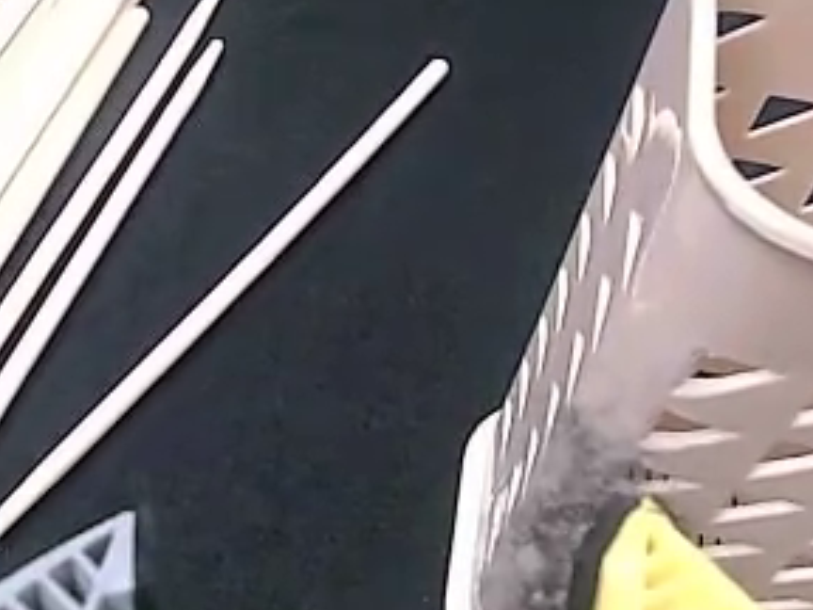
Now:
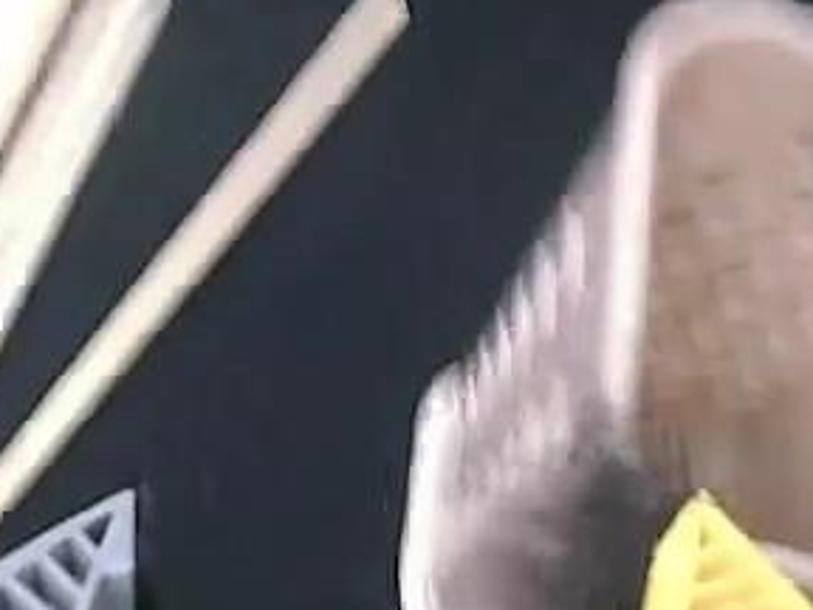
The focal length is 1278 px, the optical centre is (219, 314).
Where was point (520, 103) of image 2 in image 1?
[561, 174]
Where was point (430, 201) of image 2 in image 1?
[476, 250]
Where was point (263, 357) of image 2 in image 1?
[312, 373]
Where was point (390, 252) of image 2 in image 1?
[438, 290]
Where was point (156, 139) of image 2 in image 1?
[215, 182]
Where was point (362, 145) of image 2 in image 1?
[411, 199]
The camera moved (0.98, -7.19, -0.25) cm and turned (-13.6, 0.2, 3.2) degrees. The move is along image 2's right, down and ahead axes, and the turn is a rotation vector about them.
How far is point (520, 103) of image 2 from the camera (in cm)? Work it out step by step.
Same point in image 1: (561, 174)
Lens distortion: small
Without the rotation = (561, 174) rotated by (13.6, -0.2, -3.2) degrees = (558, -167)
Parallax in y = -167 - 103 = -270 px
Pixels from centre = -167 - 314 = -481 px
Depth = (focal length · move down - pixels from centre · move ahead) / parallax = (1278 · (-7.19) - (-481) · (-0.25)) / (-270) = (-9188.82 - 120.25) / (-270) = -9309.07 / (-270) = 34.5 cm
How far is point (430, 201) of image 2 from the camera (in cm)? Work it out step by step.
Same point in image 1: (476, 250)
Lens distortion: small
Without the rotation = (476, 250) rotated by (13.6, -0.2, -3.2) degrees = (469, -79)
Parallax in y = -79 - 201 = -280 px
Pixels from centre = -79 - 314 = -393 px
Depth = (focal length · move down - pixels from centre · move ahead) / parallax = (1278 · (-7.19) - (-393) · (-0.25)) / (-280) = (-9188.82 - 98.25) / (-280) = -9287.07 / (-280) = 33.2 cm
